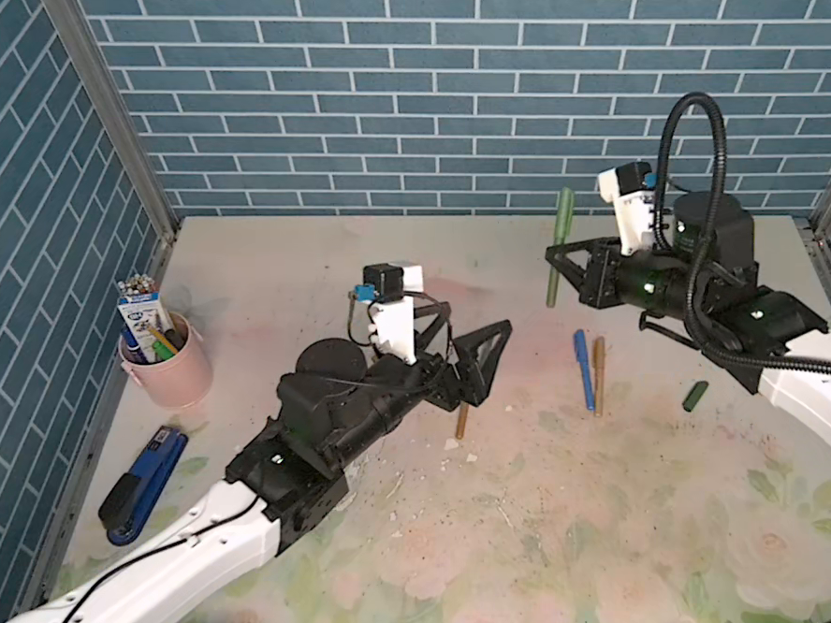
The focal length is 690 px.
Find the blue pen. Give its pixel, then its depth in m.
(579, 341), 1.068 m
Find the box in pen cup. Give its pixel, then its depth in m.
(146, 322), 0.894 m
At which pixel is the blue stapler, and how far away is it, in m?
(126, 509), 0.865 m
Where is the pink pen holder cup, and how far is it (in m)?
(182, 381), 0.951 m
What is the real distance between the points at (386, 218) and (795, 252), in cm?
73.6
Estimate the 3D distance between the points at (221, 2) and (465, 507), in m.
0.77
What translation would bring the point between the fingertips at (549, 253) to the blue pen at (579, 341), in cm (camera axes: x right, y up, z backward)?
8.0, -12.4, -29.6
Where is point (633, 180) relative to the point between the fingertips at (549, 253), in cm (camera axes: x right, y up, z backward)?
7.2, 6.8, 8.9
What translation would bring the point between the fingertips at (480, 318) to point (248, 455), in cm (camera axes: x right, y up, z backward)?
-19.6, -10.7, 14.2
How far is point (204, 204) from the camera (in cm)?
124.5
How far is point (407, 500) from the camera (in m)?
0.91
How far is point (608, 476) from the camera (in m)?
0.94
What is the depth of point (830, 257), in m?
1.26
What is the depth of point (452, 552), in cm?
86.7
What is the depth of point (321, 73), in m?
1.04
